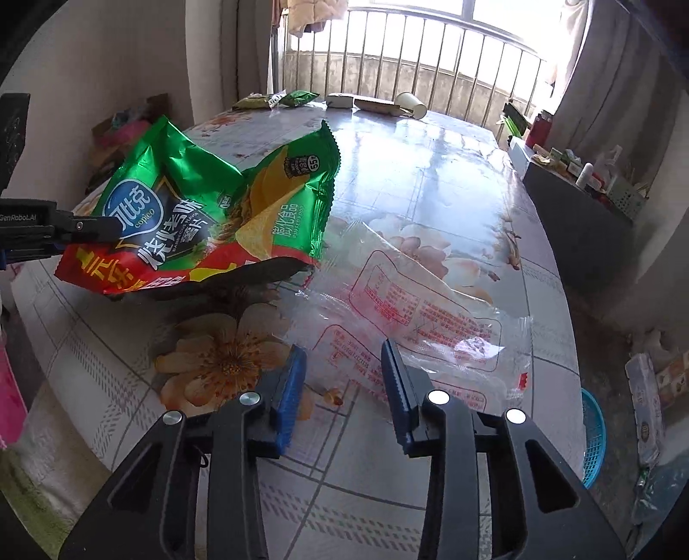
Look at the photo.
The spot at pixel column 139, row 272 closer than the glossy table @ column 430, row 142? Yep.
